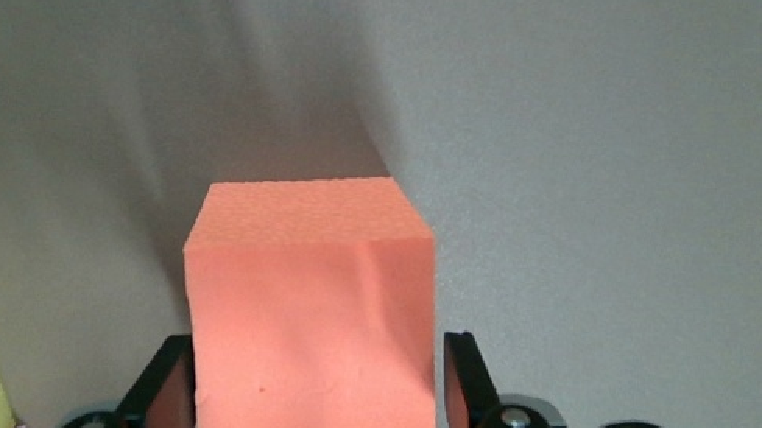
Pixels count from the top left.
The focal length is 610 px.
Determine how far the end effector tips are from the orange cube at (310, 326). Answer in cm. Leave out the unit.
2.8
